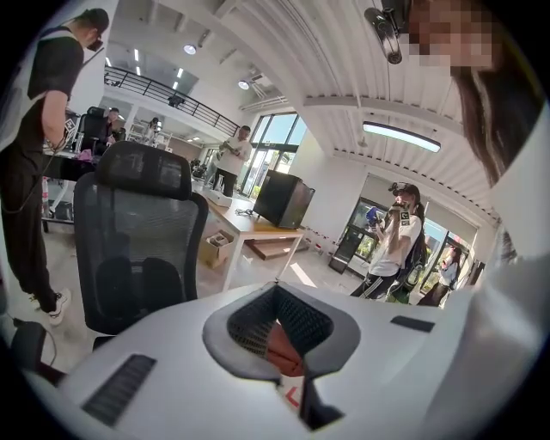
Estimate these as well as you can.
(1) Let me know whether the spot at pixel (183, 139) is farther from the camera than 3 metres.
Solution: yes
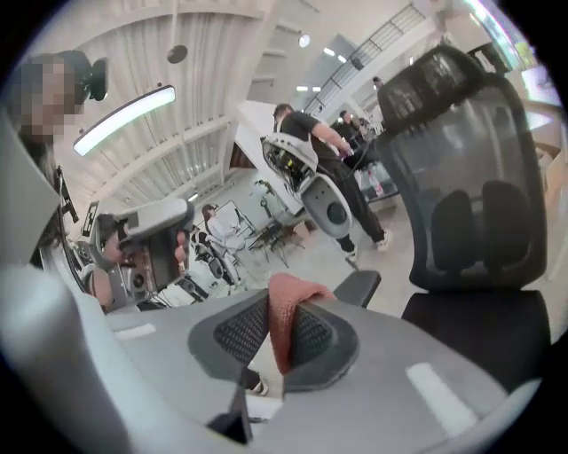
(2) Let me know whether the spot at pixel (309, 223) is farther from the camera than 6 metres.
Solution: no
